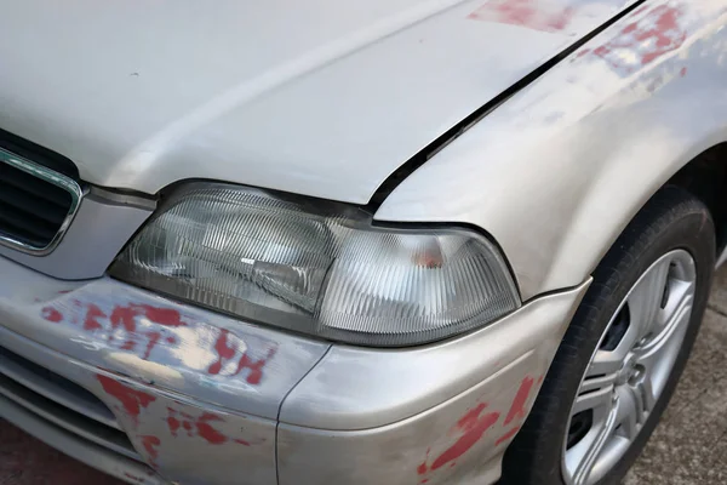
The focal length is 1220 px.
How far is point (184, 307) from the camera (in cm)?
157.8
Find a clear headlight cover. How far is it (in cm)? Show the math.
Position in the image: (318, 267)
Edge pixels: (132, 241), (517, 300)
Size in the image = √((517 - 132)² + (300 - 241)²) = 389 px
Physical size ≈ 50.0 cm
Distance = focal length × physical size / size in the image = 1220 × 50.0 / 389 = 156.8 cm
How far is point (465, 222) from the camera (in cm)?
153.1
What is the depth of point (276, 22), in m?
1.78
